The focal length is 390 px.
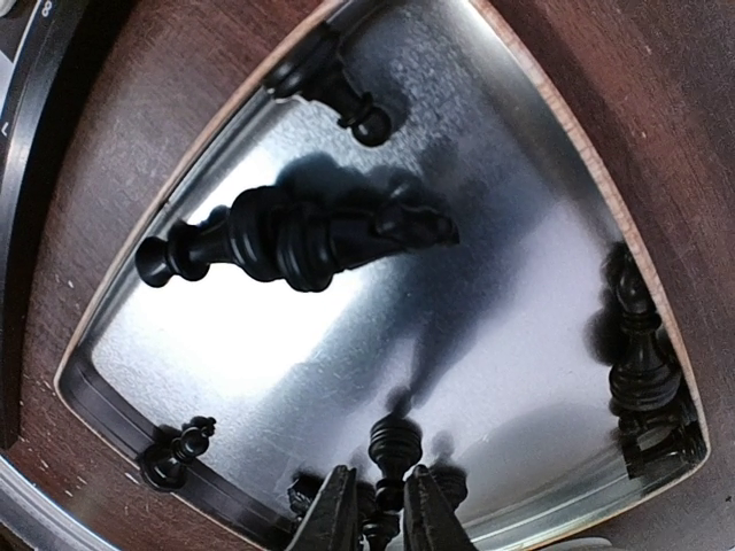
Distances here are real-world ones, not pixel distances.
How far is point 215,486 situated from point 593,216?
16.3 centimetres

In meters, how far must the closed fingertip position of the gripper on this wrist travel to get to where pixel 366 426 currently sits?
0.020

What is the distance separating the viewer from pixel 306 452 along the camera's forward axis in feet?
0.392

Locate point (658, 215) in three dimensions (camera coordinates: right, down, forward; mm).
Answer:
(66, -13, 74)

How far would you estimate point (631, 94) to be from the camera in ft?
0.208

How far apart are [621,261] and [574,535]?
0.475ft

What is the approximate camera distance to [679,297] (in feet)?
0.268

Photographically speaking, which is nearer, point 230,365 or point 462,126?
point 462,126

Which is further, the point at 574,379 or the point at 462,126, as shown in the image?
the point at 574,379

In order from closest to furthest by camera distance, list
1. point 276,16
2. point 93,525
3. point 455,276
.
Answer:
point 276,16, point 455,276, point 93,525

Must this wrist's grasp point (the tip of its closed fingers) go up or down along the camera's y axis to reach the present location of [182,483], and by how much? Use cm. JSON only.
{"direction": "down", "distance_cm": 2.5}

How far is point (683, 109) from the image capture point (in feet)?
0.204

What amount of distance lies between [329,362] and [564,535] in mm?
110

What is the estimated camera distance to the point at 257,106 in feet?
0.231

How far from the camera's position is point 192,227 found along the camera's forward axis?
7.9 cm

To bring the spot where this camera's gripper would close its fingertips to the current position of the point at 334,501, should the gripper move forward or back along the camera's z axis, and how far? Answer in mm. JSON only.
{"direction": "back", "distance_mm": 19}

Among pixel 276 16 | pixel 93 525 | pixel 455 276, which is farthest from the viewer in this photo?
pixel 93 525

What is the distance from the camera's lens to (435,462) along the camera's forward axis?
0.115 m

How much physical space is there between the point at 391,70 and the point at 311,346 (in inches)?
2.66

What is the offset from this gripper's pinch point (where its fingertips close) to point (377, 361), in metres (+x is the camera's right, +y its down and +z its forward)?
(-0.001, -0.032, 0.006)

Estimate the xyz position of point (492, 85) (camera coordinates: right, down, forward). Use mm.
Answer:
(22, -35, 66)

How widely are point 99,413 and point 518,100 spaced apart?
6.58 inches

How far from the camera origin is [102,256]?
9.3 centimetres

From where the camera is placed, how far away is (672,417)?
0.083 m

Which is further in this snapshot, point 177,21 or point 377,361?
point 377,361

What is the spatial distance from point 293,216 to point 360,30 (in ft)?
0.123

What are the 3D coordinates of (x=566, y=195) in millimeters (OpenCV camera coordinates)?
(41, -16, 74)
